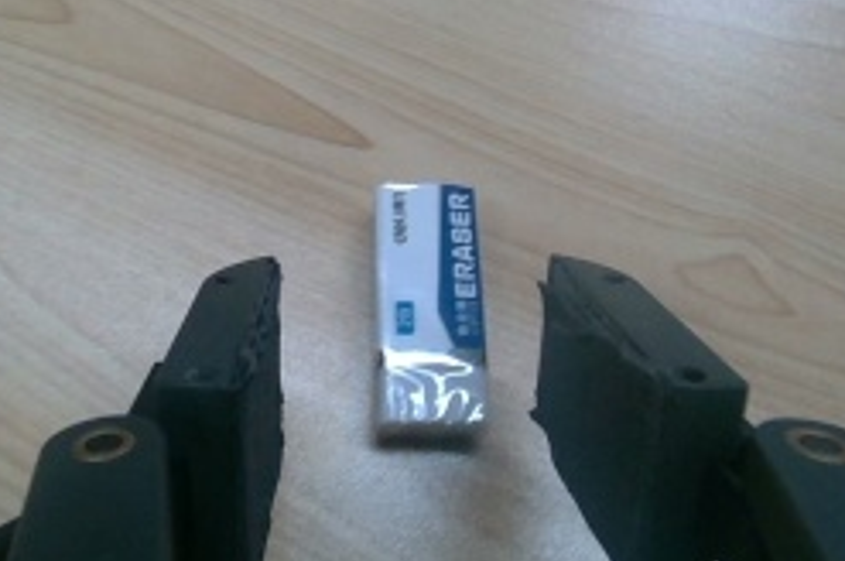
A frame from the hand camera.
Teleop here, how wide is the small white eraser so I can set the jaws? Give it in millimeters. Reply in plain English.
Approximately 17 millimeters.

Whats the length of the small white eraser
Give it in millimeters. Reply in plain English.
That's around 44 millimeters.

